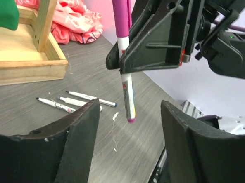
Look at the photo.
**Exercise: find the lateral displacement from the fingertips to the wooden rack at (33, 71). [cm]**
20.6 cm left, approximately.

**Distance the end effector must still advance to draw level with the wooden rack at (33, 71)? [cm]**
Approximately 15.1 cm.

